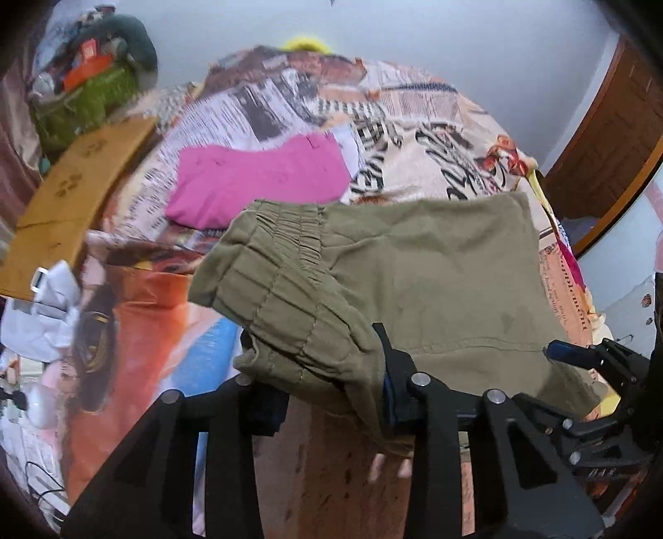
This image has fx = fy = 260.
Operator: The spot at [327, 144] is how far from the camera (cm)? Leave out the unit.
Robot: 35.7
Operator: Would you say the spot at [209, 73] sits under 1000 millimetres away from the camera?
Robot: yes
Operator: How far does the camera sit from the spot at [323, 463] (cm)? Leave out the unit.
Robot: 11.1
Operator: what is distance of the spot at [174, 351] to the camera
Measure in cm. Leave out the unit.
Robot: 17.7
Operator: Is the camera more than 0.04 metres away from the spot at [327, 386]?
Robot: yes
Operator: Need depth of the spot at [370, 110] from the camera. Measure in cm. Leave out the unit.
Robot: 48.0
